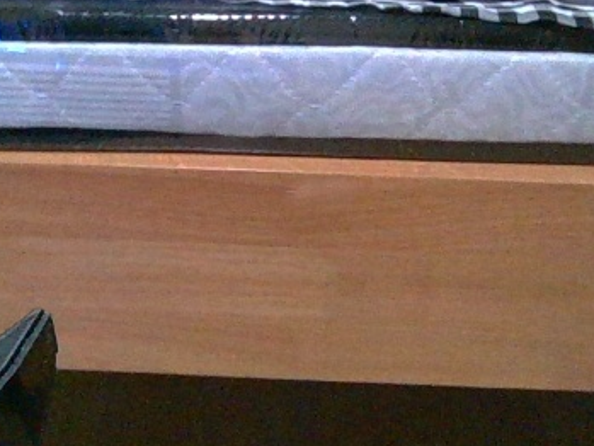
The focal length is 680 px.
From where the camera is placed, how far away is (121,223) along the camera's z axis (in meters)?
0.37

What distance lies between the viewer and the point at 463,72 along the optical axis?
0.36 meters

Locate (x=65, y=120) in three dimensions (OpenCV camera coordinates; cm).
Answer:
(-12.6, -5.6, 36.2)

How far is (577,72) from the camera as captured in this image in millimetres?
357

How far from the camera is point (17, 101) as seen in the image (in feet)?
1.17

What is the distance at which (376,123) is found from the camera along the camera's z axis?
371mm

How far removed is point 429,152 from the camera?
37.7 centimetres

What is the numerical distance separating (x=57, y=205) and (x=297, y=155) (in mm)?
133

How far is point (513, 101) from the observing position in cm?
36.6

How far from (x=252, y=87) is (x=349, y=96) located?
0.171 feet

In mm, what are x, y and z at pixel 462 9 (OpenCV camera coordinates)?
(86, -112, 352)

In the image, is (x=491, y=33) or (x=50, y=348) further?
(x=491, y=33)

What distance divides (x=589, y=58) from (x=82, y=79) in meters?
0.27

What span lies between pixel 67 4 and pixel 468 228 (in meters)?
0.25

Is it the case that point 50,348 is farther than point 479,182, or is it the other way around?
point 479,182

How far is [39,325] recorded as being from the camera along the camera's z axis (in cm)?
9.3

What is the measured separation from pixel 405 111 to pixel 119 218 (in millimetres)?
166

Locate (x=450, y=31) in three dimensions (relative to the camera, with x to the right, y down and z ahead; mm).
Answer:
(81, -101, 355)

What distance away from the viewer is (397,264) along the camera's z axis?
38.5cm

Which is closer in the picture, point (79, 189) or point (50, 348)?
point (50, 348)

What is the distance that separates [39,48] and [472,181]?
0.773ft
